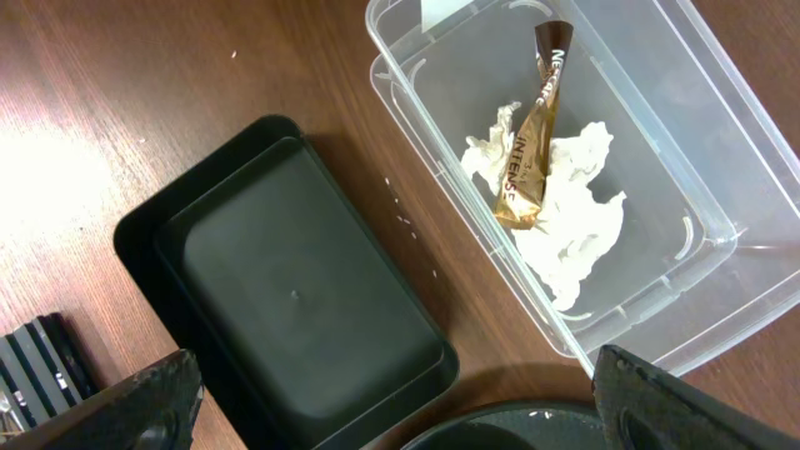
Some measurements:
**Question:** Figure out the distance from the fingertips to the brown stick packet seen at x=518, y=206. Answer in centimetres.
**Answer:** 26.3 cm

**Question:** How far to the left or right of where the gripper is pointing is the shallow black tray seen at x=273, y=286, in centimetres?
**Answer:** 11.7 cm to the left

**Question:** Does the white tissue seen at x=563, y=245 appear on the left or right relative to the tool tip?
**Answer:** right

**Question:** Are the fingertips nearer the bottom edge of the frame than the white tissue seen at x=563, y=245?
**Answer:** yes

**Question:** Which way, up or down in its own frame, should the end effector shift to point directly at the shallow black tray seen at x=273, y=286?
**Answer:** down

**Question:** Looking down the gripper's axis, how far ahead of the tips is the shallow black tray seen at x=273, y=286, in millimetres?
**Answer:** 237 mm

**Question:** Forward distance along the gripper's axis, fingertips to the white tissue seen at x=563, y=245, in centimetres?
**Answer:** 22.8 cm

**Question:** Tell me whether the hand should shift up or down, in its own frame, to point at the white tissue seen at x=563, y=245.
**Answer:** down

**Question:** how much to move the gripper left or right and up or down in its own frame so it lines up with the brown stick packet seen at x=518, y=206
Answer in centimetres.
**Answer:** 9.6 cm to the right, 6.1 cm down

